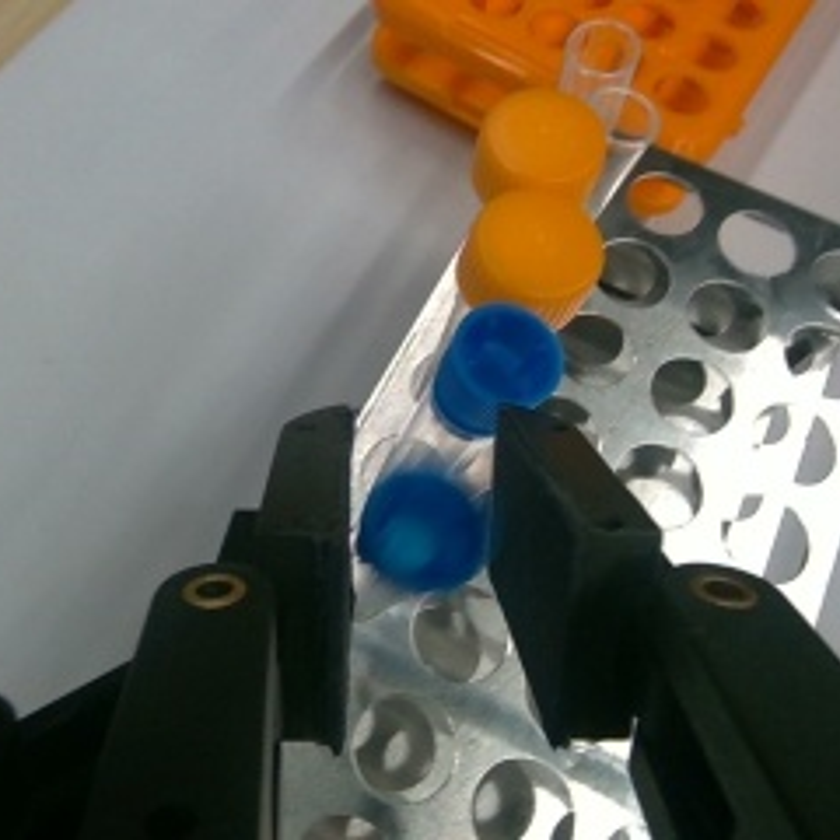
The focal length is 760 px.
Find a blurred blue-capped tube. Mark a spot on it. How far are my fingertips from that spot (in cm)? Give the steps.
Where the fingertips would meet: at (418, 470), depth: about 11.4 cm
Blurred blue-capped tube: at (421, 530), depth: about 9.3 cm
Ahead = object depth - fingertip depth = 9.3 - 11.4 = -2.1 cm
Right of the fingertips: about -0.1 cm
Down from the fingertips: about 0.6 cm
Straight-line distance = sqrt(ahead^2 + right^2 + down^2) = sqrt((-2.1)^2 + (-0.1)^2 + 0.6^2) = 2.2 cm
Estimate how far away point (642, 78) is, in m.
0.235
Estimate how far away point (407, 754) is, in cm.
13.7
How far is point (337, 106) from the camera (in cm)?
28.9
